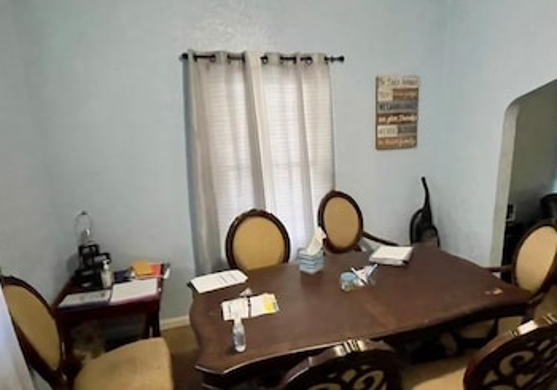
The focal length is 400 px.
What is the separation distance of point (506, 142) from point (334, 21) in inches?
64.9

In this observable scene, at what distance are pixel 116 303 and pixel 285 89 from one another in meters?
1.95

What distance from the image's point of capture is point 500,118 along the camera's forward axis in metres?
3.01

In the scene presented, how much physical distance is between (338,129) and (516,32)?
4.86ft

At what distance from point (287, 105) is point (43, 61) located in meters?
1.58

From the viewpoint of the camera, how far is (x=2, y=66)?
259 centimetres

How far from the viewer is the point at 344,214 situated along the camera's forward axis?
3.23 metres

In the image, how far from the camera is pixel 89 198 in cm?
311

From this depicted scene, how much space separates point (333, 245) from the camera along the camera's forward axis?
3177 mm

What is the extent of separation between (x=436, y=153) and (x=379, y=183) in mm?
651

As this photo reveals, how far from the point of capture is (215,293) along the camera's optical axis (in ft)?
6.96

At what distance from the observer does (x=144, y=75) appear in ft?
10.2

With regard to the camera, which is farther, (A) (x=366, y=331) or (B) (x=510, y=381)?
(A) (x=366, y=331)

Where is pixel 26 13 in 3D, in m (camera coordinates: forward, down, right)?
(2.89, -1.05, -1.48)

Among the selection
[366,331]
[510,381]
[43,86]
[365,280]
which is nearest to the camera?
[510,381]

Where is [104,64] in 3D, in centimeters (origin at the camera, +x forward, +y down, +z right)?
(304, -82, -111)

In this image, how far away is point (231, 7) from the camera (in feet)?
10.4

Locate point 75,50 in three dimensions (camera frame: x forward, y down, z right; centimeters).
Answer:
(299, -89, -126)

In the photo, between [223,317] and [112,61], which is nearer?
[223,317]

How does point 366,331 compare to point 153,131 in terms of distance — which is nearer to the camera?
point 366,331

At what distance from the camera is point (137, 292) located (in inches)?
104

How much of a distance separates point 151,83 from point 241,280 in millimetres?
1631

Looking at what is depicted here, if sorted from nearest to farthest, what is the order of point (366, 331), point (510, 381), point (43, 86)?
1. point (510, 381)
2. point (366, 331)
3. point (43, 86)
